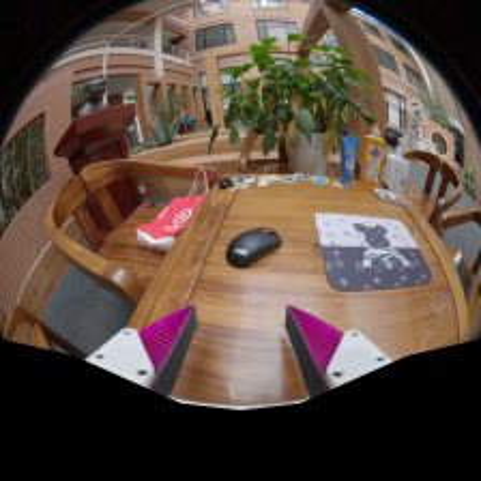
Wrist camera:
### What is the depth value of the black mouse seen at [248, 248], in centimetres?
29.7 centimetres

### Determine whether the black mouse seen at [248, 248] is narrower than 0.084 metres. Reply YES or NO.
YES

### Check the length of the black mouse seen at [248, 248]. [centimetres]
9.1 centimetres

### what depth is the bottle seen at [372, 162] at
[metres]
0.441 metres

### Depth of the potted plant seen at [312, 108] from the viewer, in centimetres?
79.4 centimetres

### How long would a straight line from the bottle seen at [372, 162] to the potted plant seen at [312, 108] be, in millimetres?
601 millimetres

